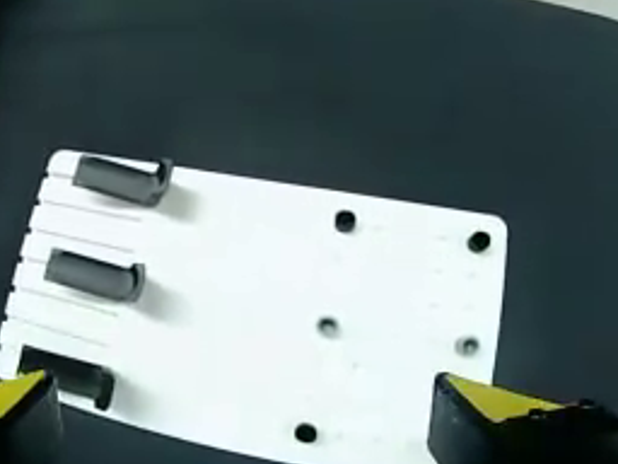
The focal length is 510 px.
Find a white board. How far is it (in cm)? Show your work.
Pixel: (298, 288)
Opposite edges: (229, 451), (273, 181)
Apparent size = sqrt((273 - 229)^2 + (451 - 181)^2) = 274 px
Real size: about 16.0 cm
Distance = focal length * real size / apparent size = 510 * 16.0 / 274 = 29.8 cm
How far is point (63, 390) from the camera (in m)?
0.265
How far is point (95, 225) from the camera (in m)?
0.312
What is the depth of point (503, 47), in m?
0.328
